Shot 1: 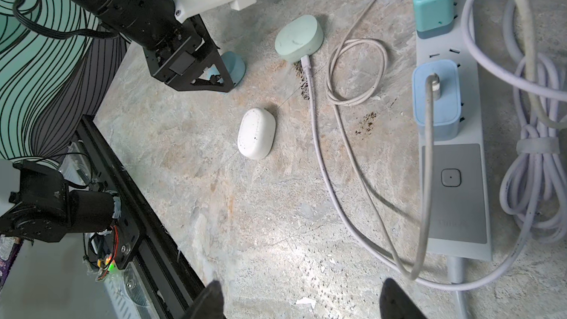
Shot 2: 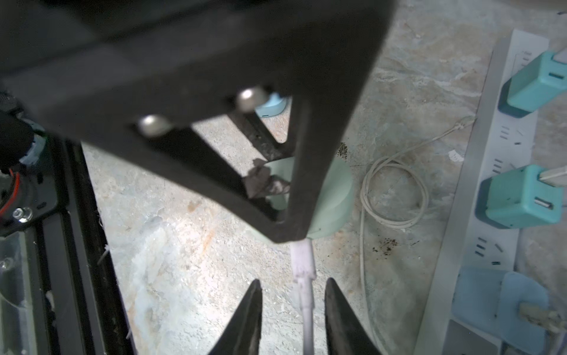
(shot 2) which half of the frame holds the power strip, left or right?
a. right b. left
a.

